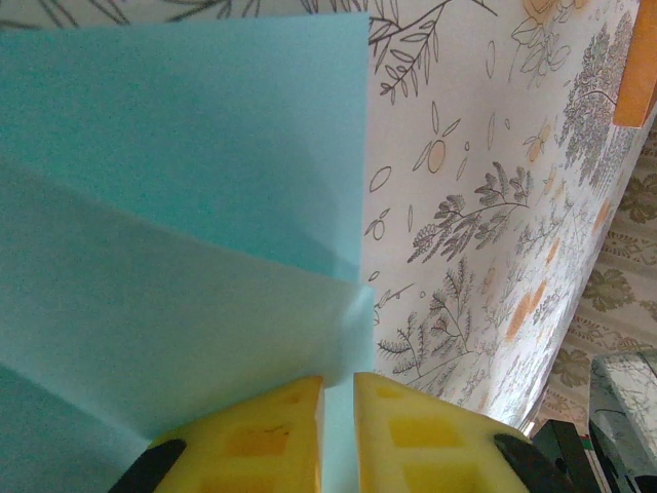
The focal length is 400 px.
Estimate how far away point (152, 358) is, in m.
0.063
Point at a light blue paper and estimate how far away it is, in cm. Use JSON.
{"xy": [151, 328], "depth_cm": 6.1}
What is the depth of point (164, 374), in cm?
6.5
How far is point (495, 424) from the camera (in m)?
0.067
